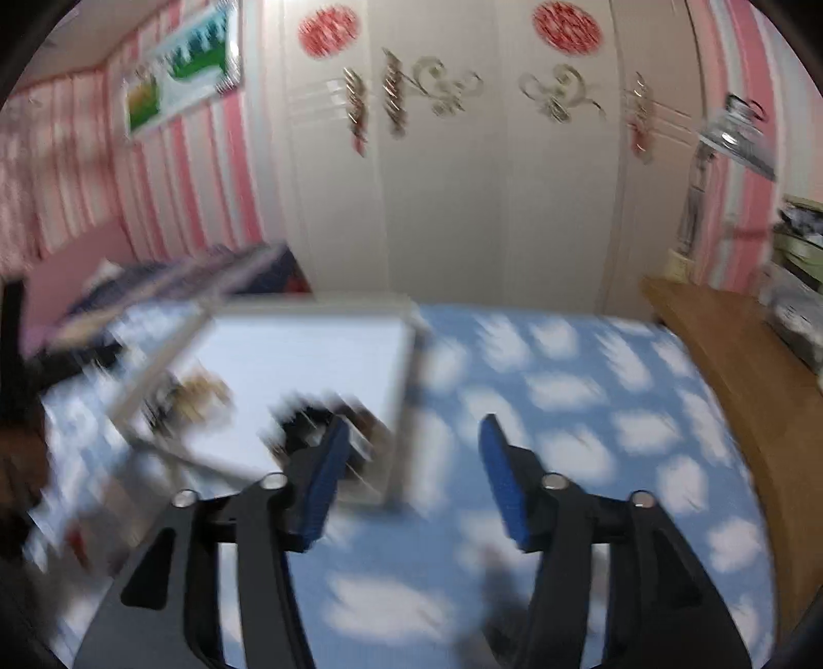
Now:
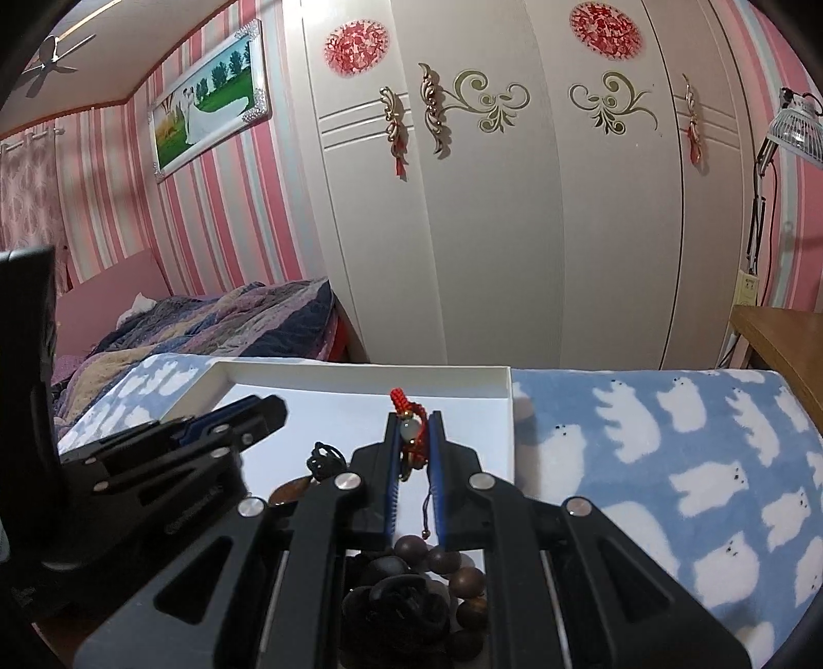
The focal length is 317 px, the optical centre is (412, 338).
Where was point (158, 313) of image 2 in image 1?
[124, 278]
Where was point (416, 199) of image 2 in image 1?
[371, 172]
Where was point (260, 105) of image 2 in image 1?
[233, 76]
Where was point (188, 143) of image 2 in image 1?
[159, 110]
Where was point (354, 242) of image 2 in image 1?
[314, 209]
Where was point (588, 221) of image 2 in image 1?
[527, 198]
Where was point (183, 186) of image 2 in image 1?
[152, 152]
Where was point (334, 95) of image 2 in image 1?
[304, 74]
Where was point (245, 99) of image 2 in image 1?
[218, 70]
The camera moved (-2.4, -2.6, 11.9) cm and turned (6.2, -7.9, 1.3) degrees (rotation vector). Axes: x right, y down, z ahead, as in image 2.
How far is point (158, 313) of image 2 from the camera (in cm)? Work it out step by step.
Same point in image 1: (124, 278)
Lens distortion: too large to triangulate
Depth ≈ 160.1 cm
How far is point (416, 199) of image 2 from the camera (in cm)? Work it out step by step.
Same point in image 1: (371, 172)
Lens distortion: too large to triangulate
Depth ≈ 88.1 cm
